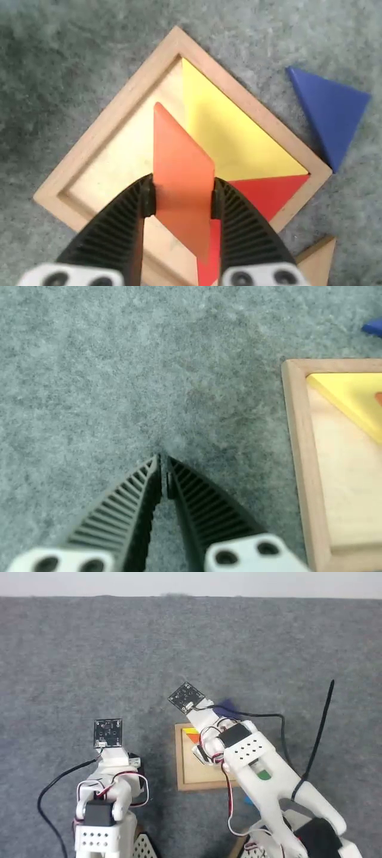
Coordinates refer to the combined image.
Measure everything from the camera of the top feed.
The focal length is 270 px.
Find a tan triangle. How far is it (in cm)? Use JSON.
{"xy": [316, 253], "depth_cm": 16.6}
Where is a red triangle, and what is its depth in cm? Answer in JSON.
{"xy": [268, 190], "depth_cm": 15.7}
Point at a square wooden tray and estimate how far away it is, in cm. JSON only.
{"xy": [114, 107], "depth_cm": 14.7}
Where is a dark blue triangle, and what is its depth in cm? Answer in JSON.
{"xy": [331, 107], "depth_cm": 15.2}
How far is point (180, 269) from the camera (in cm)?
16.5
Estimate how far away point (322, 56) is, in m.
0.16
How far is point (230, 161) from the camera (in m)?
0.15
